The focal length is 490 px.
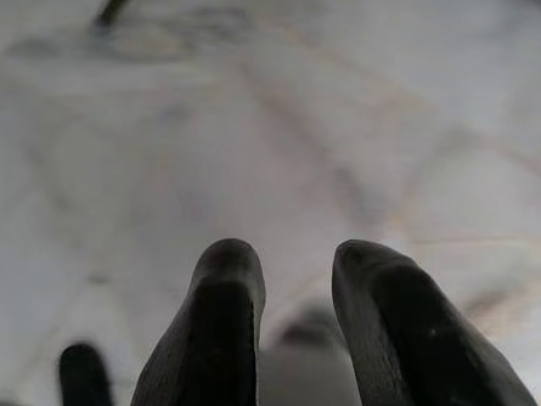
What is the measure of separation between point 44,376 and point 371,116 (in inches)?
22.91

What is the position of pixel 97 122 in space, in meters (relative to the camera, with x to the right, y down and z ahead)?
(-0.276, -0.128, 0.776)

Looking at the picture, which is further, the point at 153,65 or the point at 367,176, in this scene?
the point at 153,65

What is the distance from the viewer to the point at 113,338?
25.73 inches

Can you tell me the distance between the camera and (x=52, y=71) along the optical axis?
0.799 meters

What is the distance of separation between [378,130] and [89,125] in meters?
0.449

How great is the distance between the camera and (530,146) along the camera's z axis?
0.650 m

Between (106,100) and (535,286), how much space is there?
2.199 ft

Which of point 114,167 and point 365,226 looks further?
point 114,167

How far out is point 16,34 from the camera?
0.814m

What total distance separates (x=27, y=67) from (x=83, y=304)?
1.365 ft

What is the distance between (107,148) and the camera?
0.763 metres

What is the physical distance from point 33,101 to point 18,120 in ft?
0.131

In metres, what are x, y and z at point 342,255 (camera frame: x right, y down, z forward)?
(0.016, 0.012, 0.108)

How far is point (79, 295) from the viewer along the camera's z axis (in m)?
0.678

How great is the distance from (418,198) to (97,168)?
0.477 meters

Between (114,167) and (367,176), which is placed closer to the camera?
(367,176)

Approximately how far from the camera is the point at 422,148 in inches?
26.09

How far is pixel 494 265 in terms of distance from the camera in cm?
62.4

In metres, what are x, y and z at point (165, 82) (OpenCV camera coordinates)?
(-0.165, -0.190, 0.775)

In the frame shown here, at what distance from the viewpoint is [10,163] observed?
0.777 meters
